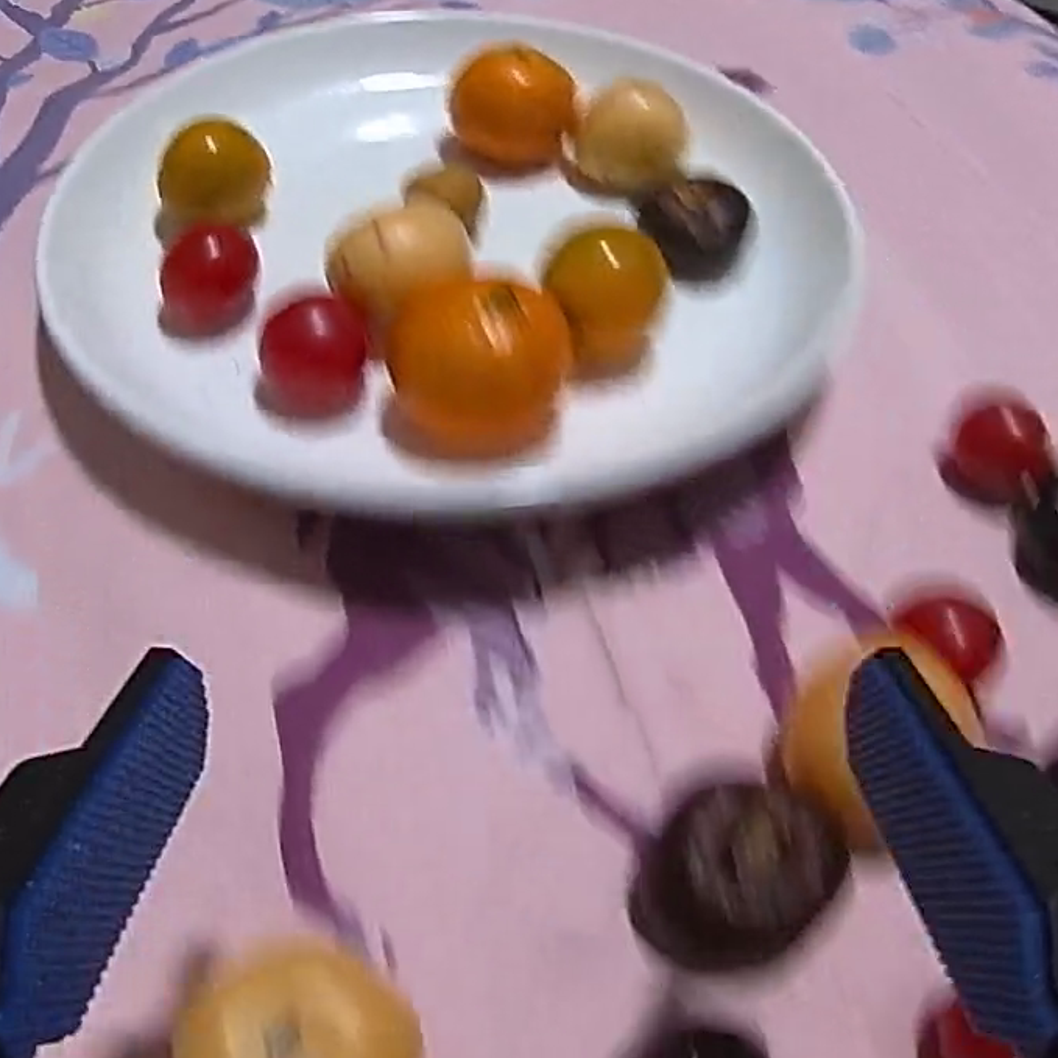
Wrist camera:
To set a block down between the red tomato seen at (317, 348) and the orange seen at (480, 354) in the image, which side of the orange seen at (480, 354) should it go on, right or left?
Left.
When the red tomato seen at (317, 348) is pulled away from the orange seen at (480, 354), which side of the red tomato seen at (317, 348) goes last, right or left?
Right.
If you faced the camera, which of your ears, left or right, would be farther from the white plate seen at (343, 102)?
Left.
